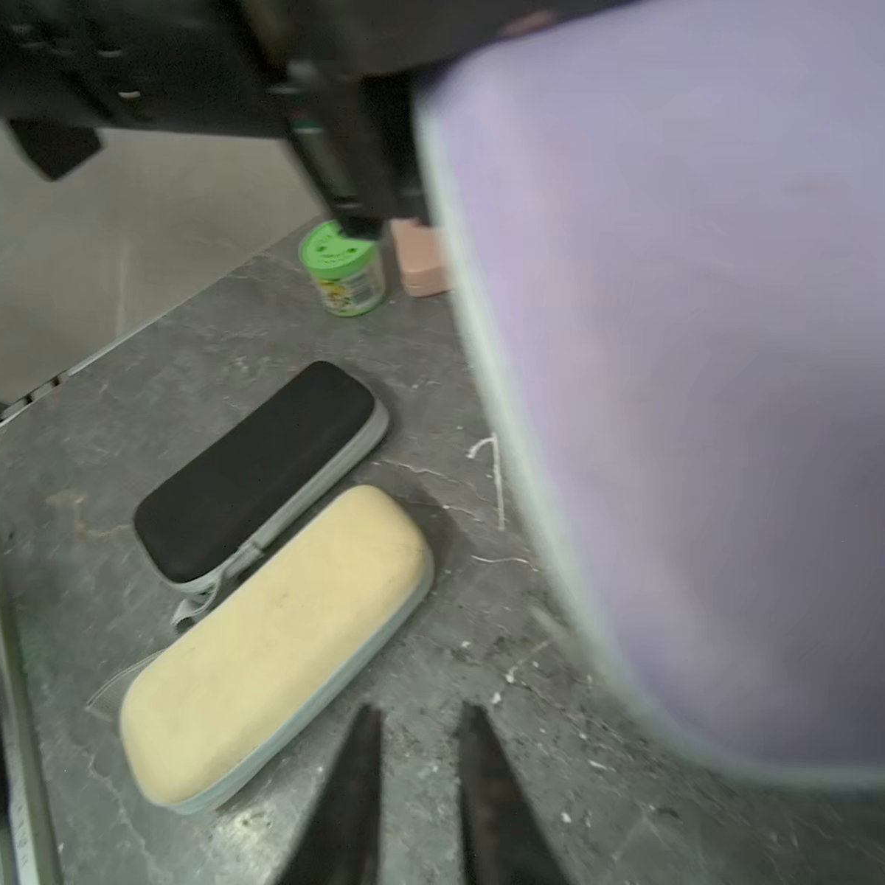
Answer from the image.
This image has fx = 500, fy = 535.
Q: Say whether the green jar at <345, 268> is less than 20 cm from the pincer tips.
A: No
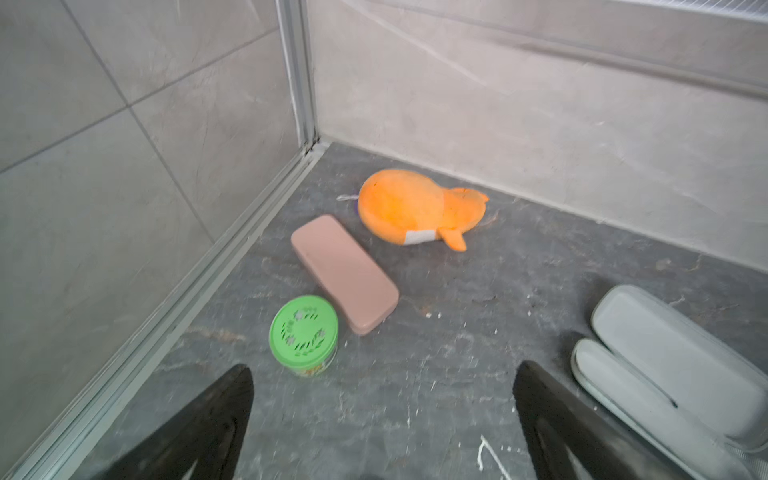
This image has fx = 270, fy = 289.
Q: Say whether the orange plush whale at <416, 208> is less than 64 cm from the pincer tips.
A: Yes
